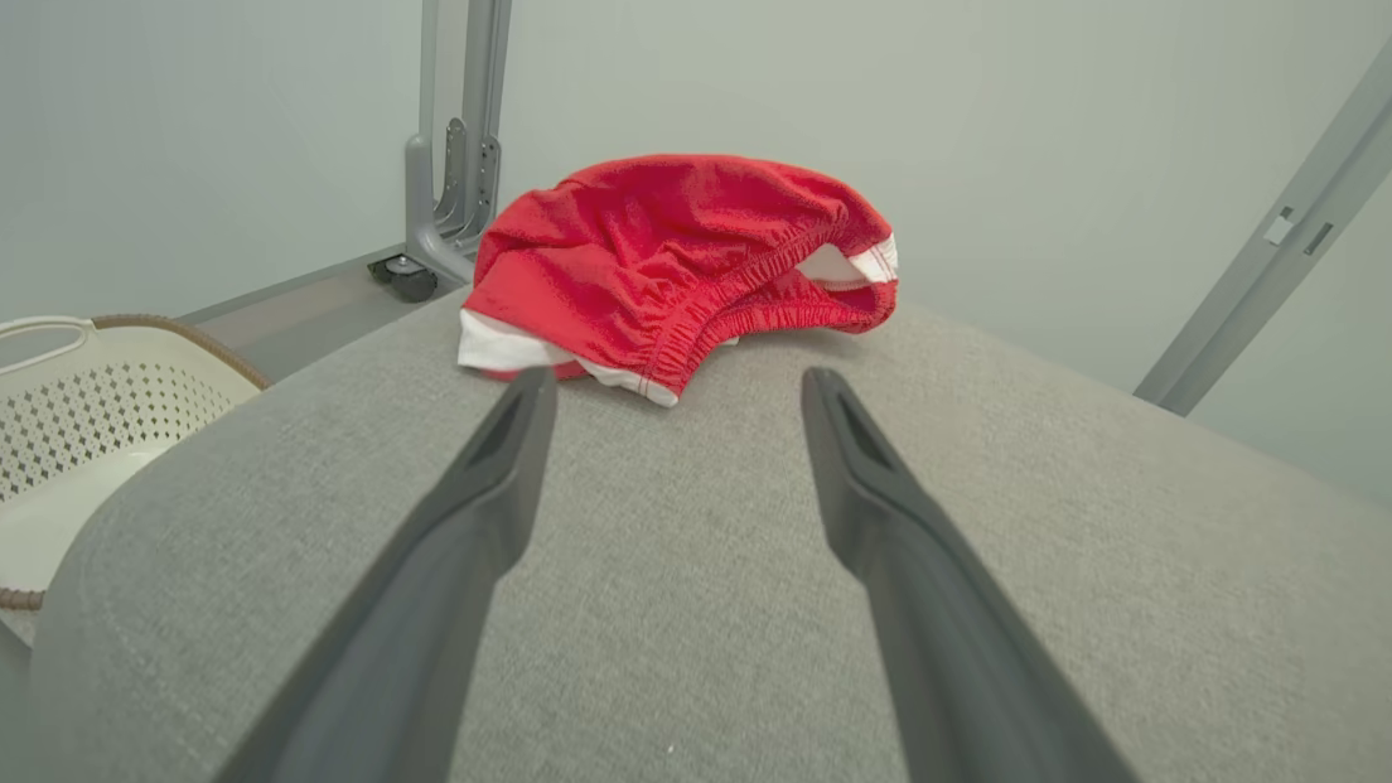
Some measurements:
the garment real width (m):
0.129
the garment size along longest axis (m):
0.241
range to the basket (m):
0.599
